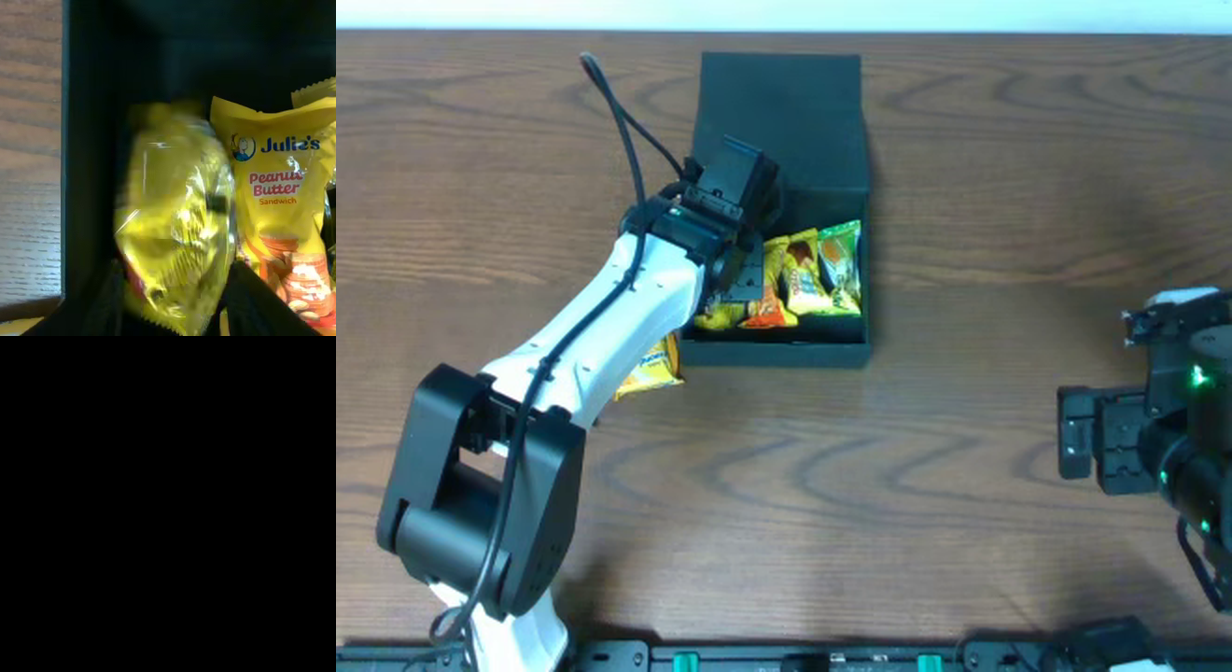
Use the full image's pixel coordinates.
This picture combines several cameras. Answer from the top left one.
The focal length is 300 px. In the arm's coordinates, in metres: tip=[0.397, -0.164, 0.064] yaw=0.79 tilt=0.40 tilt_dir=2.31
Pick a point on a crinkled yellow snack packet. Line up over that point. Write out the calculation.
Crinkled yellow snack packet: pixel (175, 215)
Going straight down, the gripper lands at: (169, 223)
Gap right in the image ≈ 0.001 m
Gap up in the image ≈ 0.017 m
Image right, in the arm's axes = (cos(yaw), sin(yaw)) = (cos(0.79), sin(0.79)) = (0.704, 0.710)
Image up, in the arm's axes = (-sin(yaw), cos(yaw)) = (-0.710, 0.704)
Move = gap right * image right + gap up * image up = 0.001 * (0.704, 0.710) + 0.017 * (-0.710, 0.704) = (-0.011, 0.013) m
Target = tip + move = (0.397, -0.164) + (-0.011, 0.013) = (0.386, -0.151) m
Distance to move = sqrt((-0.011)^2 + 0.013^2) = 0.017 m
Lined up before the move (within 0.02 m)? 0.017 < 0.02, so yes
